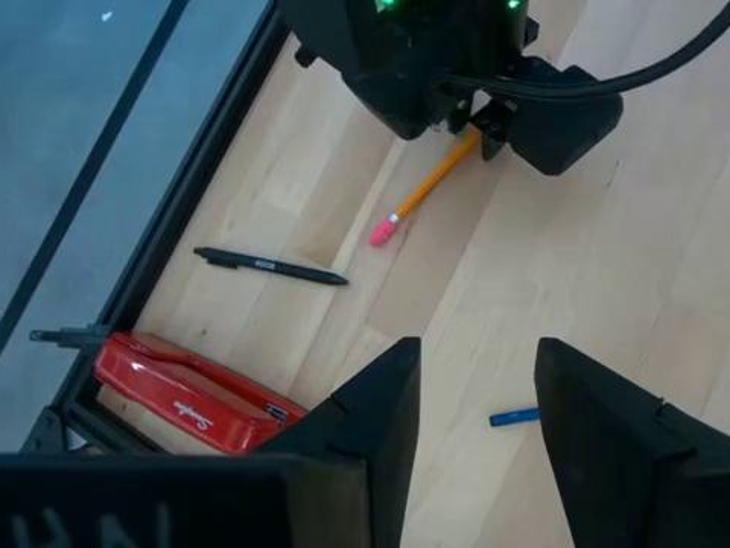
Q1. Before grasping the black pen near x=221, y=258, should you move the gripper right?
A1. no

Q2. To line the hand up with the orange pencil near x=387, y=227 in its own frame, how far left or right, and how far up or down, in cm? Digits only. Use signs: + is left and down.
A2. [5.0, 3.9]

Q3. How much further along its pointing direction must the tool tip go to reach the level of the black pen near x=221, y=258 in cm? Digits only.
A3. 29.8

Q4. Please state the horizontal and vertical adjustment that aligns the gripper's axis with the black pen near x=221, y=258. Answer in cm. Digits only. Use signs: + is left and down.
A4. [19.3, 7.0]

